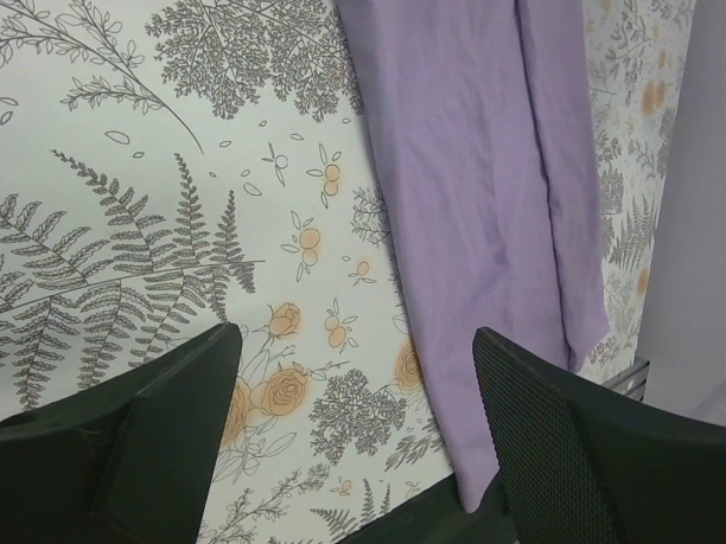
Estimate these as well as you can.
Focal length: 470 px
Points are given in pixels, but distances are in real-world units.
Quick check: how far is the spot at <501, 440> from the spot at <272, 211>? -> About 149 millimetres
How far does the spot at <720, 304> sit from the spot at <598, 34>? -> About 422 millimetres
Estimate the camera's range to the spot at <441, 441>. -> About 358 millimetres
At what distance from the camera does the spot at <720, 304> appear? -> About 622 millimetres
how far away is the spot at <434, 510> from the camera in this shot -> About 367 millimetres
please estimate depth for the spot at <310, 350> -> About 253 millimetres
Which is closer: the spot at <272, 211>, the spot at <598, 34>? -> The spot at <272, 211>
